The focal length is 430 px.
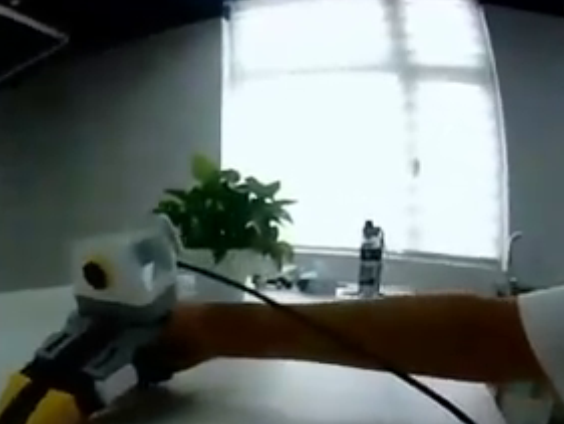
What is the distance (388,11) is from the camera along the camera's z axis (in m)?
2.485

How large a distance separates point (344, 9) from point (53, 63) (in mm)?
2438

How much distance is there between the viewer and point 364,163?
96.86 inches

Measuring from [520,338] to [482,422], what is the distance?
0.278 feet

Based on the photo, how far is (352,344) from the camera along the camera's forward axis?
322 millimetres

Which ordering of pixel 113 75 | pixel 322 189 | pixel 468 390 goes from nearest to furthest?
pixel 468 390 → pixel 322 189 → pixel 113 75

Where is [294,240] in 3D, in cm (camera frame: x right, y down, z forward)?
(7.1, 16.4, 252.3)

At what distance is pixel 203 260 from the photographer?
1048mm

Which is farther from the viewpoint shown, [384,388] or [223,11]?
[223,11]

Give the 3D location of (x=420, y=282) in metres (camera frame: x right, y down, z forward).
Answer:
(0.779, 0.346, 2.263)

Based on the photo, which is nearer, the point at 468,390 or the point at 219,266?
the point at 468,390

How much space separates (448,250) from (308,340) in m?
2.161

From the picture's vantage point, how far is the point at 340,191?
2.483 metres

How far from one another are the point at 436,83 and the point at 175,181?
177.6 cm

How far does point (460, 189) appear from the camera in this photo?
2303 mm

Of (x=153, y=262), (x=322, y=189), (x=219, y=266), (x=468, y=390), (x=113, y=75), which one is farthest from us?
(x=113, y=75)

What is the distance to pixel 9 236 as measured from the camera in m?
3.165

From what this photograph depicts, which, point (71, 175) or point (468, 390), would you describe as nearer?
point (468, 390)

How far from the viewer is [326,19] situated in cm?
259.3

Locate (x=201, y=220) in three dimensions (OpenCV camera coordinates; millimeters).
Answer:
(-199, 19, 1050)

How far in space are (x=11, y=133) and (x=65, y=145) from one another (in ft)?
2.572

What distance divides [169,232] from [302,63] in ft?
8.220

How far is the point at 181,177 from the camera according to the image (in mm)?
2720
